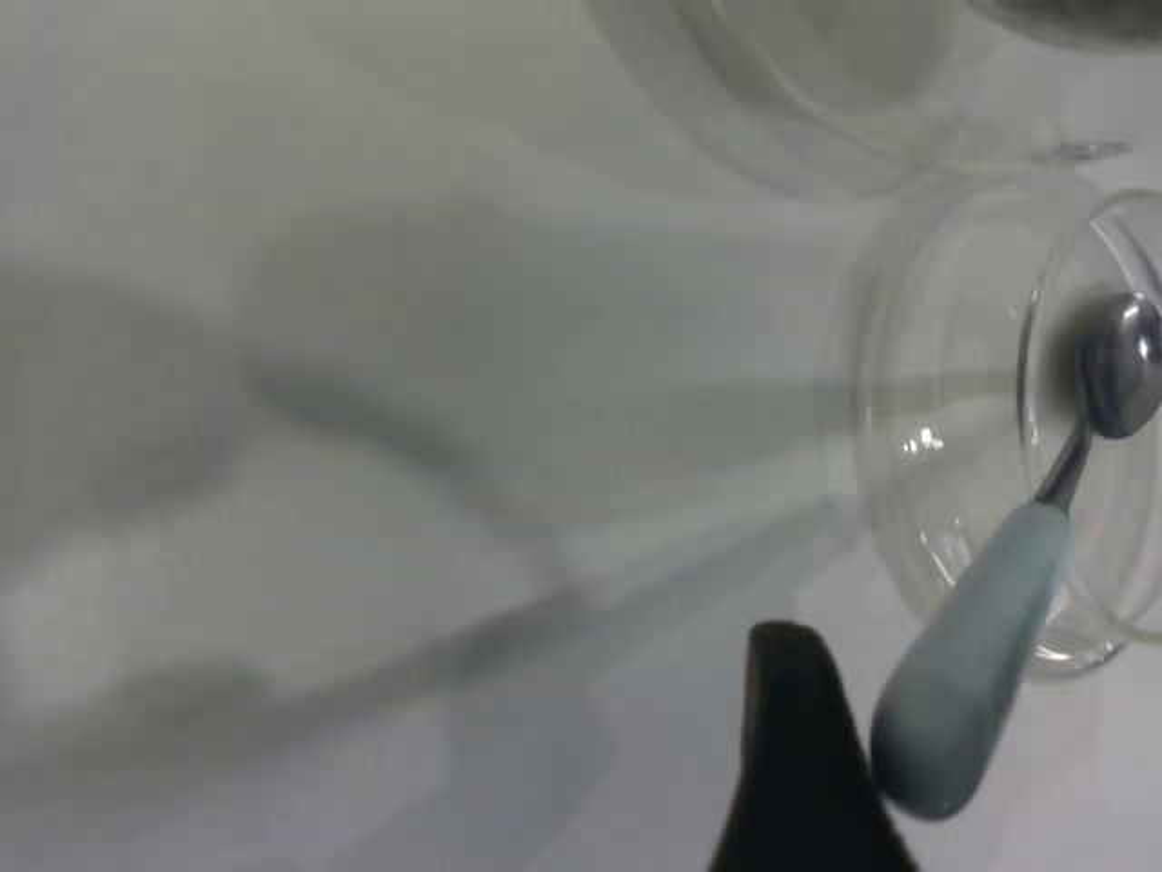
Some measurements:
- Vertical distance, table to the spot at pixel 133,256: 0.0 cm.
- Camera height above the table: 12.4 cm.
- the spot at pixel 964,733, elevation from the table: 5.3 cm.
